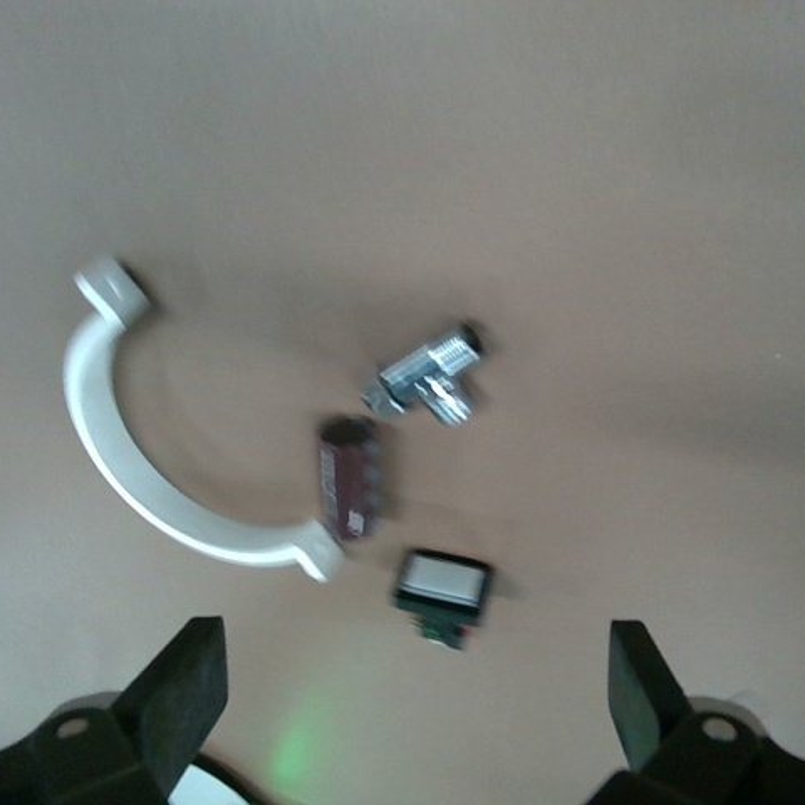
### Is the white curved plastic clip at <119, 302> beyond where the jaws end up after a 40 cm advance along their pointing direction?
no

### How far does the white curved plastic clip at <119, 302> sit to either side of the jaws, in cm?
left 15.5 cm

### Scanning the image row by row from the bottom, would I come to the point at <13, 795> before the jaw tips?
yes

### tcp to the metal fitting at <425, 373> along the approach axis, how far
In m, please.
about 0.129 m

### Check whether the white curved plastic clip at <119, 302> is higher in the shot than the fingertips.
yes

